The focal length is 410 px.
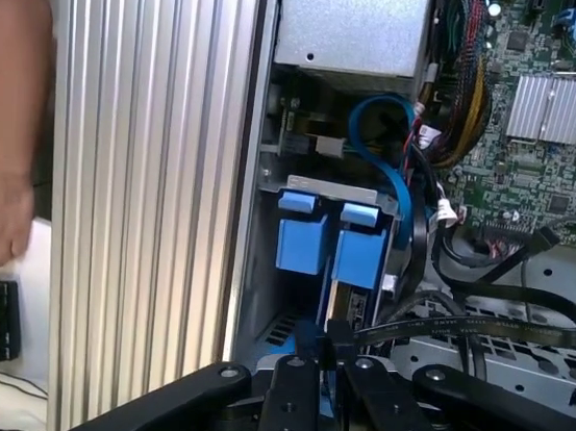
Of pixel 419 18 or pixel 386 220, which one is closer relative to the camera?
pixel 419 18

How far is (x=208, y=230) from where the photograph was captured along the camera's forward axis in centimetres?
39.5

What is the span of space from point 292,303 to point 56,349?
32.4cm

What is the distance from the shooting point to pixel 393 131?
255mm

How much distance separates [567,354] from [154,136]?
1.228ft

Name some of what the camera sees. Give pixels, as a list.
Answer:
- flat black disk wire (474, 322)

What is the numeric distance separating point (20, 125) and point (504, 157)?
0.585m

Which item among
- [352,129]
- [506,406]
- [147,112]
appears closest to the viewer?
[506,406]

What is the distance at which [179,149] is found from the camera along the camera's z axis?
0.389 metres

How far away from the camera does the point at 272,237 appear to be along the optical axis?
252mm

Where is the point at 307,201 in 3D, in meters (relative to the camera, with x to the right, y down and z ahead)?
(0.009, -0.007, 0.196)

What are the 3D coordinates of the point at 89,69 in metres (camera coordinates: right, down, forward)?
(-0.199, -0.147, 0.406)

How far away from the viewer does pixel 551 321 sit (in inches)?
12.29

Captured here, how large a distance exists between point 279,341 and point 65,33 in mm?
369

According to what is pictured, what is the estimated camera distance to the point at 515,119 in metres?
0.280

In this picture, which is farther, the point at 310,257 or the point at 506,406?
the point at 310,257

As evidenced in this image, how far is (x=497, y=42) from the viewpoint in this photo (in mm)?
281

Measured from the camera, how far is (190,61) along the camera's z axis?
37.4 cm
